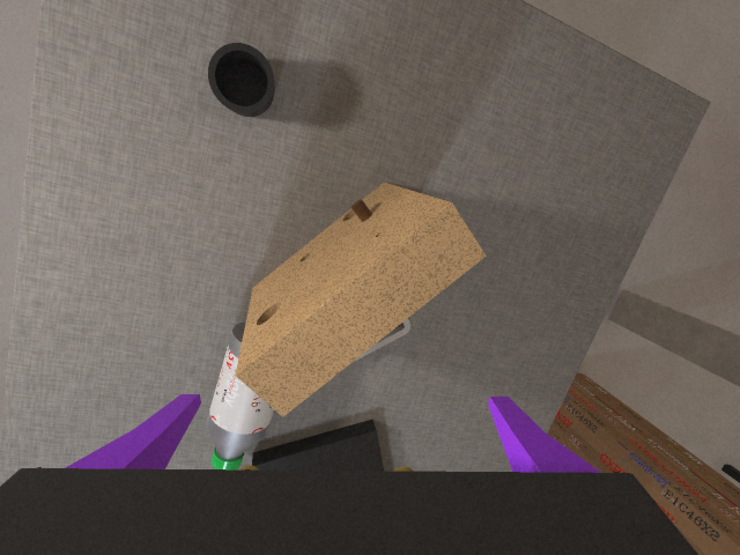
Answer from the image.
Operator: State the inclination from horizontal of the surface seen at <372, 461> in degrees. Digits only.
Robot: 0
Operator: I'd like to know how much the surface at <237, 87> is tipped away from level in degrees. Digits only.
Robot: 0
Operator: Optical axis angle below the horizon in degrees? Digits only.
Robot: 68
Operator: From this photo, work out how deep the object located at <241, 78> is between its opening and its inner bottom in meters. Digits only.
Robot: 0.041
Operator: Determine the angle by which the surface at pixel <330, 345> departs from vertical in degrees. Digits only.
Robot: 90
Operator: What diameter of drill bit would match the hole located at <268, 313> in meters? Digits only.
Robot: 0.022
